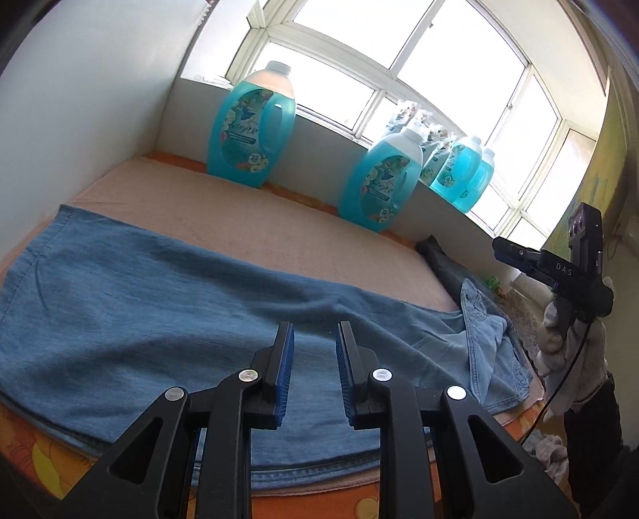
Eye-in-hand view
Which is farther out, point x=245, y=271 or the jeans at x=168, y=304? point x=245, y=271
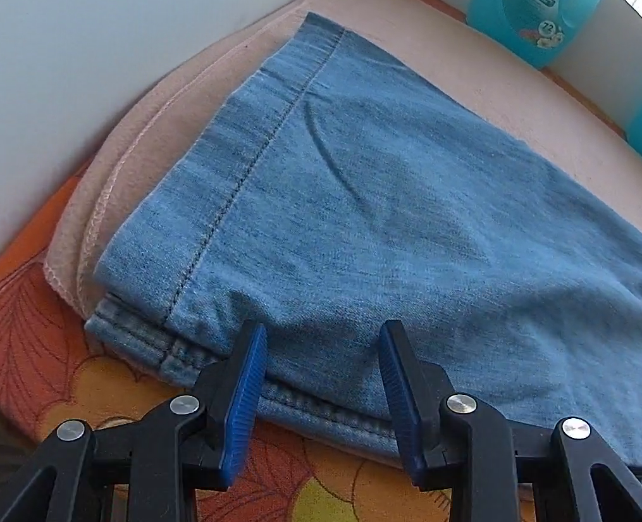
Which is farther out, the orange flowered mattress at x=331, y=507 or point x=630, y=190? point x=630, y=190
